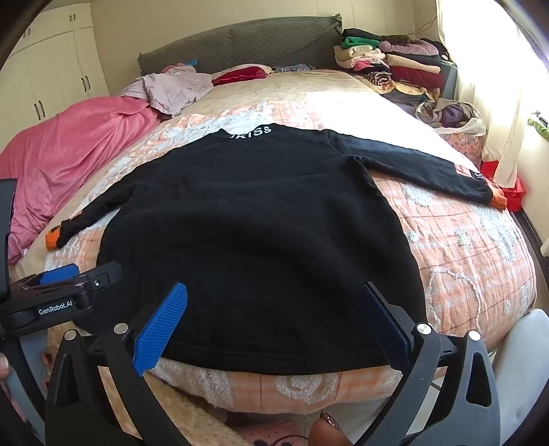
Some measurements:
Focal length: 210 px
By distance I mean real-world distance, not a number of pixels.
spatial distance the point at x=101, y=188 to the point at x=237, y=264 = 19.5 in.
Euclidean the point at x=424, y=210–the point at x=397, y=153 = 5.8 in.
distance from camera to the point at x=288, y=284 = 7.7 in.
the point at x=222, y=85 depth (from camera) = 52.0 in.
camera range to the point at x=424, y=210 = 9.4 in.
